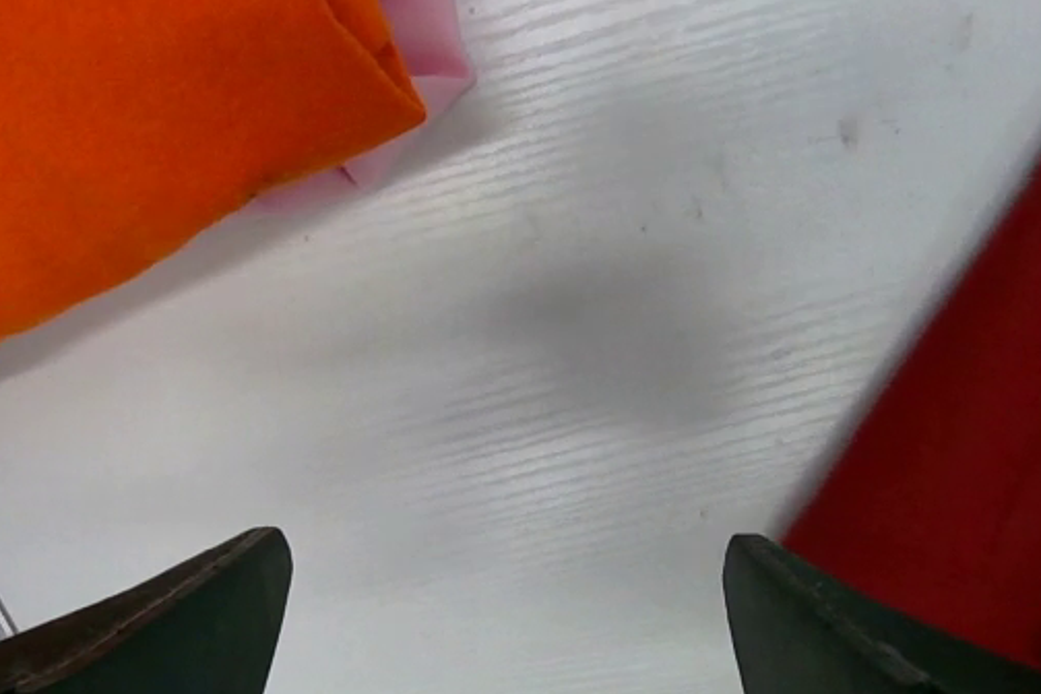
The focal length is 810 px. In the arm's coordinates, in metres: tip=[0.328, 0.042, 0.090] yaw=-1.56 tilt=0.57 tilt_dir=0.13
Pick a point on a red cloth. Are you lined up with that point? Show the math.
Red cloth: pixel (1013, 498)
Where the gripper would land: (536, 432)
Offset right in the image: about 0.123 m
Offset up in the image: about -0.011 m
Image right, in the arm's axes = (cos(yaw), sin(yaw)) = (cos(-1.56), sin(-1.56)) = (0.011, -1.000)
Image up, in the arm's axes = (-sin(yaw), cos(yaw)) = (1.000, 0.011)
Move = offset right * image right + offset up * image up = 0.123 * (0.011, -1.000) + (-0.011) * (1.000, 0.011) = (-0.010, -0.123) m
Goal = tip + move = (0.328, 0.042) + (-0.010, -0.123) = (0.318, -0.081) m
Distance to move = sqrt((-0.010)^2 + (-0.123)^2) = 0.123 m
Lined up (within 0.02 m)? 0.123 >= 0.02, so no
